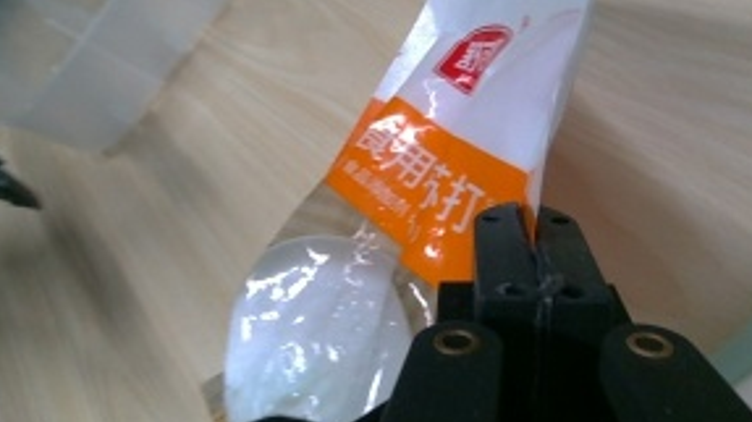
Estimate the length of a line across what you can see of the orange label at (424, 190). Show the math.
Actual size: about 3.3 cm
Endpoints: (395, 239), (457, 136)
Apparent size = sqrt((457 - 395)^2 + (239 - 136)^2) = 120 px
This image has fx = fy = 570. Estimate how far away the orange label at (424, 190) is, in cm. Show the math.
Depth = focal length * actual size / apparent size = 570 * 3.3 / 120 = 15.7 cm
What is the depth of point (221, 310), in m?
0.240
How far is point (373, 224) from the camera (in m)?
0.164
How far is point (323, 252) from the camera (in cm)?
16.8
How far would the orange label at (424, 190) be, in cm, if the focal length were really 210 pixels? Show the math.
Depth = focal length * actual size / apparent size = 210 * 3.3 / 120 = 5.8 cm
